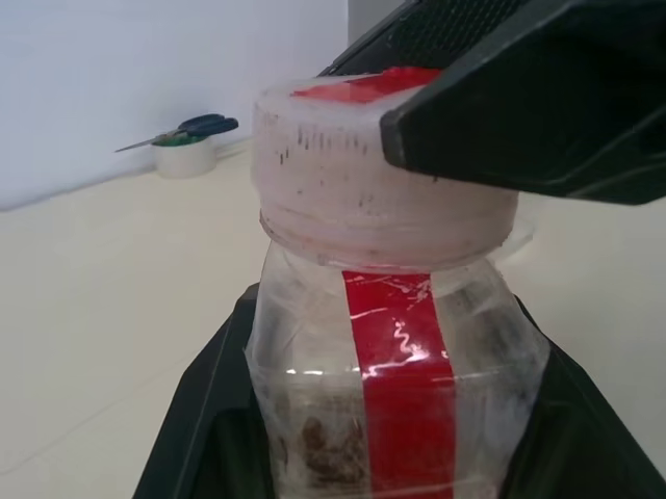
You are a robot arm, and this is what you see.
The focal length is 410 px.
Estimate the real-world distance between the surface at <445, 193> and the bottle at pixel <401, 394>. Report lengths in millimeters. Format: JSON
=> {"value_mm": 28}
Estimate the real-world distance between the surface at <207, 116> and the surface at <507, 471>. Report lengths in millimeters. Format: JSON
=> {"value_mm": 669}
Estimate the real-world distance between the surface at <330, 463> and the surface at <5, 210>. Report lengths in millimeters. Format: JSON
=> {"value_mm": 610}
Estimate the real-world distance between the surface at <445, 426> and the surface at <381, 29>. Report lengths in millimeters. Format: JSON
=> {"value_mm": 66}
